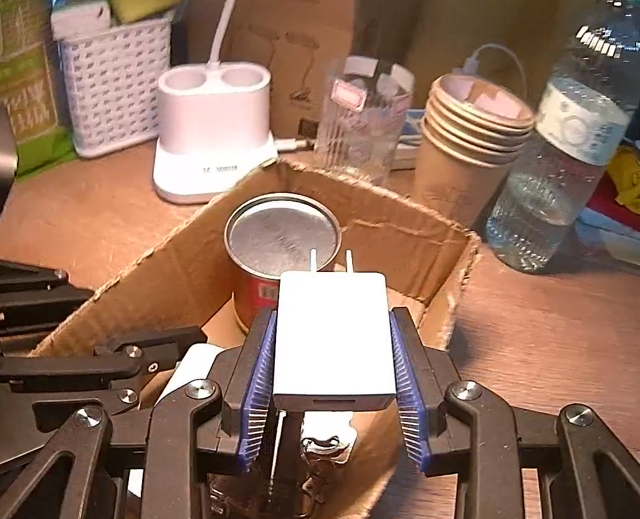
Query: So how far away from us is the white plug charger near [333, 339] in this picture?
Result: 10.9 cm
Query: What's the range from the camera to the box near [387, 215]?
Result: 21.1 cm
Query: What is the distance between the camera and the can near [283, 239]?
Result: 18.1 cm
